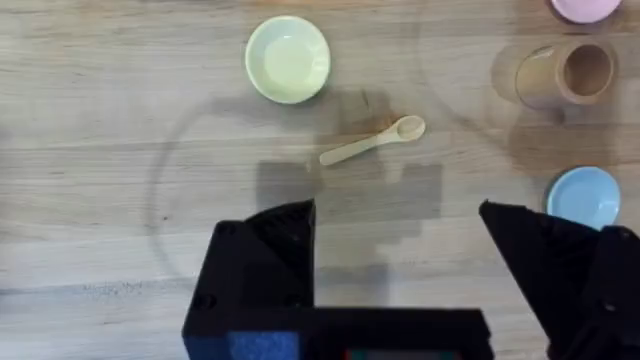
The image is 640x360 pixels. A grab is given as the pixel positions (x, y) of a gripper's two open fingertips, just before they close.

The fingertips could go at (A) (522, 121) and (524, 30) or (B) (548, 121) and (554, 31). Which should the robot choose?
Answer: B

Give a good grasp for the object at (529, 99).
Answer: [[557, 33], [567, 117]]

